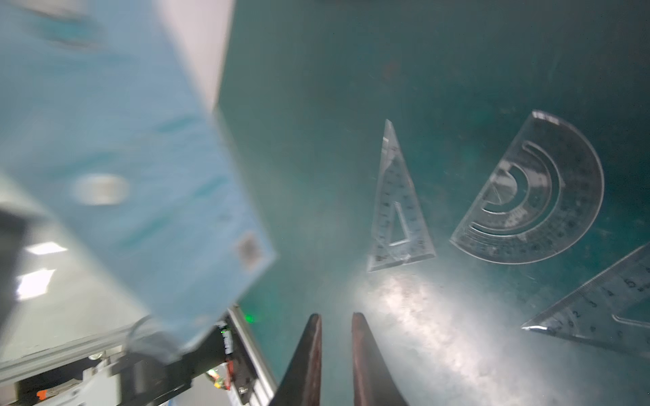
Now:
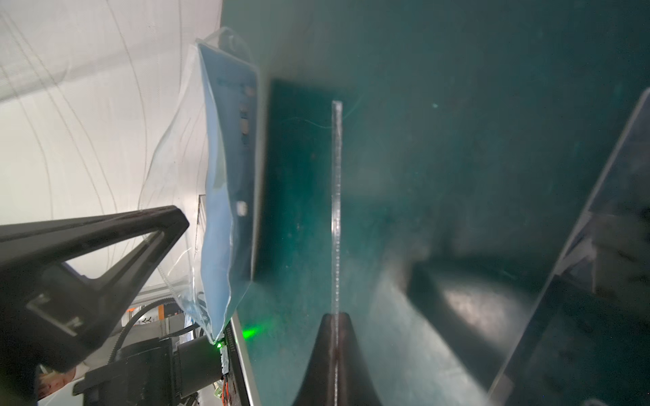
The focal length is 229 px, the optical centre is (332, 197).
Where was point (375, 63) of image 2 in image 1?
[324, 117]
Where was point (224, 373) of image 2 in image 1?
[228, 353]
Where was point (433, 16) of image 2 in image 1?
[343, 101]
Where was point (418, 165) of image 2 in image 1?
[345, 153]
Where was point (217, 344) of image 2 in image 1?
[221, 331]
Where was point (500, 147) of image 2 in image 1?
[366, 141]
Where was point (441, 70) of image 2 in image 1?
[347, 119]
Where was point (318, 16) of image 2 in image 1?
[295, 96]
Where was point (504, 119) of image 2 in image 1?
[366, 132]
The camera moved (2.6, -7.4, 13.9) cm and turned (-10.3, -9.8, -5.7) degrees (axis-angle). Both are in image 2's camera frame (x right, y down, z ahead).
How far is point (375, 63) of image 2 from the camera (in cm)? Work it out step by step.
Match in image 1: (324, 117)
Lens distortion: small, but non-square pixels can throw off triangulation
Depth by eye ≈ 11.5 cm
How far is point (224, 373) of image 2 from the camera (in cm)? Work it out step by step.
Match in image 1: (228, 353)
Lens distortion: small, but non-square pixels can throw off triangulation
Depth by eye ≈ 32.5 cm
